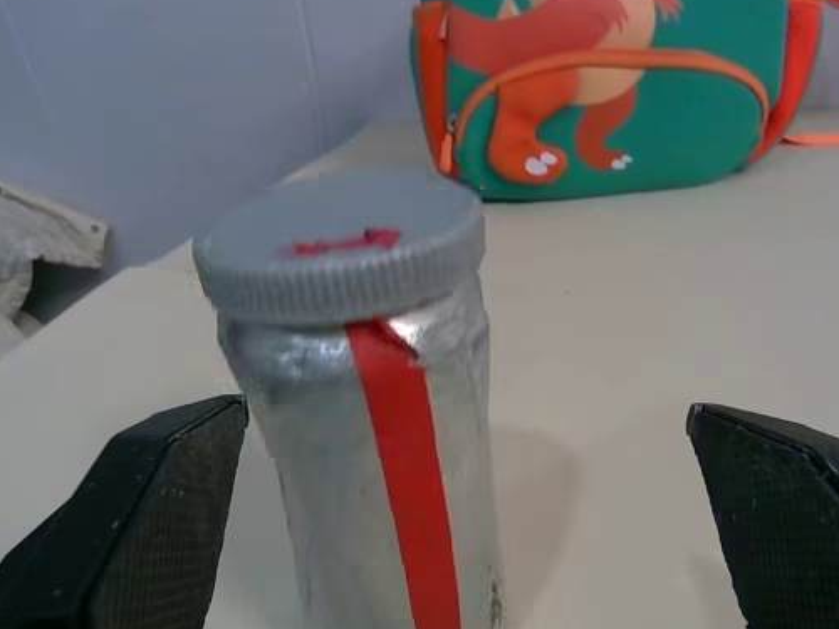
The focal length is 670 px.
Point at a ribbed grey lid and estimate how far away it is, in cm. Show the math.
Pixel: (343, 247)
Edge pixels: (198, 272), (483, 223)
Span in the image = sqrt((483 - 198)^2 + (272 - 223)^2) = 289 px
Real span: about 4.6 cm
Distance = focal length * real span / span in the image = 670 * 4.6 / 289 = 10.7 cm
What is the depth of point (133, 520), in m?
0.07
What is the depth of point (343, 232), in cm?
10.3
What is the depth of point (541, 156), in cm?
39.1
